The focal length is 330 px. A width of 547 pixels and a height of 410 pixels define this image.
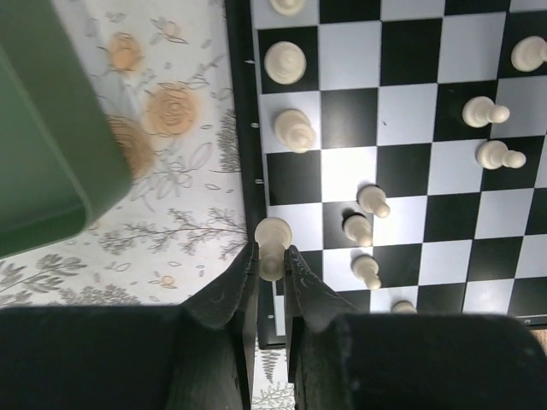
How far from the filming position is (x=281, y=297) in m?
0.222

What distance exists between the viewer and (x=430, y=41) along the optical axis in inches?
6.71

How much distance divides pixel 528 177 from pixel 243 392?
8.17 inches

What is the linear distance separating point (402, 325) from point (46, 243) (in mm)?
184

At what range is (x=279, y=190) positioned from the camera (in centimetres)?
19.6

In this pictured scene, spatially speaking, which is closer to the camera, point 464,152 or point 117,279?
point 464,152

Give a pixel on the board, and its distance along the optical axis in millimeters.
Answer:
(350, 55), 172 millimeters

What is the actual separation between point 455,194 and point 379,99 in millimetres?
75

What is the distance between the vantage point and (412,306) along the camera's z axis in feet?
0.734

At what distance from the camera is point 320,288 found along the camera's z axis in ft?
0.309

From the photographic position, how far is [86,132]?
16.9cm

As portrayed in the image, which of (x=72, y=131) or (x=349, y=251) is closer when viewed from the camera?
(x=72, y=131)

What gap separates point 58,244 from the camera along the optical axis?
0.224m

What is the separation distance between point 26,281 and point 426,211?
274 millimetres

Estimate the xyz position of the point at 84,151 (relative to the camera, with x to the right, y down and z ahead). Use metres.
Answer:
(-0.093, -0.028, 0.162)

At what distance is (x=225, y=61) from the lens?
0.187 m

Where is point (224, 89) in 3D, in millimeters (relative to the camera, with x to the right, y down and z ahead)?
(-29, -69, 192)
